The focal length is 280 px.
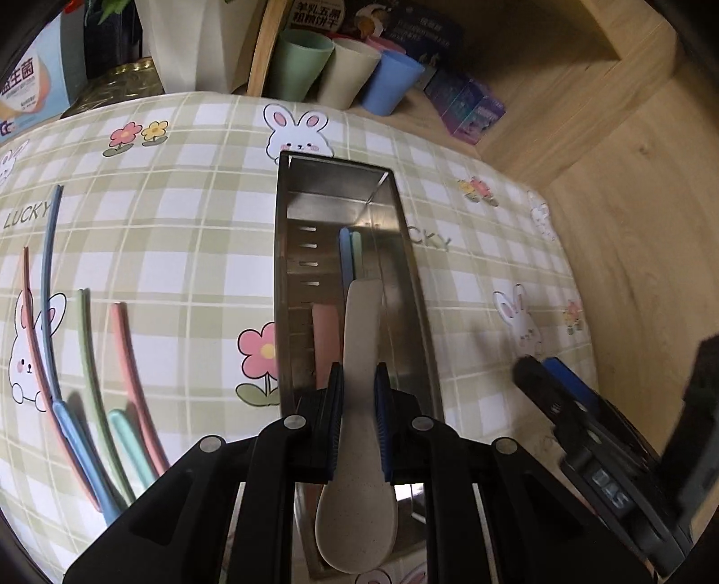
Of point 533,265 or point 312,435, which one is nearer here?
point 312,435

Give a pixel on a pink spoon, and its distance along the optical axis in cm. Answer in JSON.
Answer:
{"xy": [325, 341], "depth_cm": 16.9}

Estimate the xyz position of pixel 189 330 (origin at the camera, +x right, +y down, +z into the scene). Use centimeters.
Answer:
(-10.8, 2.1, 15.4)

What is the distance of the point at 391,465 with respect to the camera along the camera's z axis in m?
0.063

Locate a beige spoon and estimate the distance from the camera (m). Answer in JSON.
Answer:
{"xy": [359, 404], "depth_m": 0.108}

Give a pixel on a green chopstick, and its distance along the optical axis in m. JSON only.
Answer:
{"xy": [357, 256], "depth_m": 0.218}

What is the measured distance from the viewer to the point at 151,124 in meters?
0.189

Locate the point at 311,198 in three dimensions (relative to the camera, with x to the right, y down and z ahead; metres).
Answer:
(-0.040, -0.088, 0.228)

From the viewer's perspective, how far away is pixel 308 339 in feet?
0.577

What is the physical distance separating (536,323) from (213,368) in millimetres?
345

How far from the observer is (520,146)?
36.6 cm

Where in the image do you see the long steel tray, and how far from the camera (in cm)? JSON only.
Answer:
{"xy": [282, 279], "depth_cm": 15.0}

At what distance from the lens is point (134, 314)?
0.141 meters

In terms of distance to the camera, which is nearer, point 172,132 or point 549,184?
point 172,132

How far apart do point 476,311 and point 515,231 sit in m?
0.190

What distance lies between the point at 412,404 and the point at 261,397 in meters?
0.108

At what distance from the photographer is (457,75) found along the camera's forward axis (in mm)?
394

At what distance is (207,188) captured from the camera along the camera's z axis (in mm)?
194

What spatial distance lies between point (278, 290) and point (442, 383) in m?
0.146

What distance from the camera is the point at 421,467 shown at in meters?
0.062

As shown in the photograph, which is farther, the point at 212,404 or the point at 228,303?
the point at 228,303
